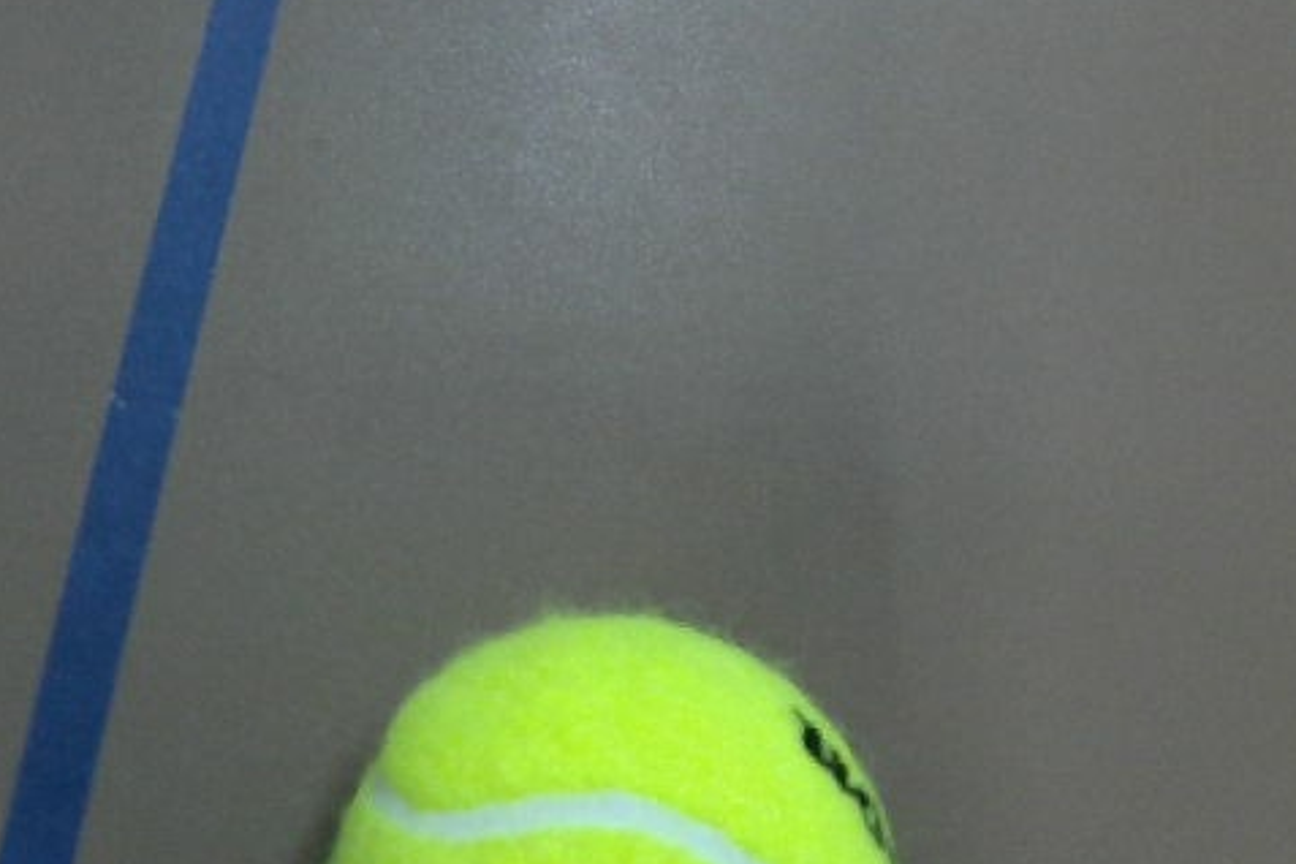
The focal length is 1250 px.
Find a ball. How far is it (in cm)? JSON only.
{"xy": [615, 770], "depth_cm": 13.1}
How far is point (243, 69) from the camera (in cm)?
19.5
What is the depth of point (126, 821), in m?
0.17
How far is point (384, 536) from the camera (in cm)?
18.3
